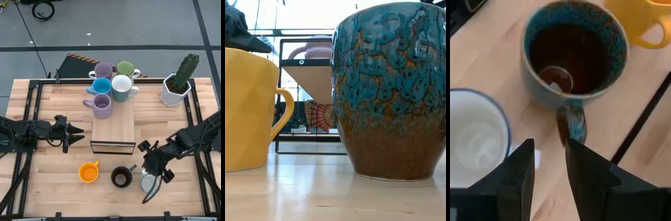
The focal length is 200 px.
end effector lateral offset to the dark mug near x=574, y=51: 0.039 metres right
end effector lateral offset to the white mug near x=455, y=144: 0.106 metres left
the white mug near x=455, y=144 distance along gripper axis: 0.119 metres
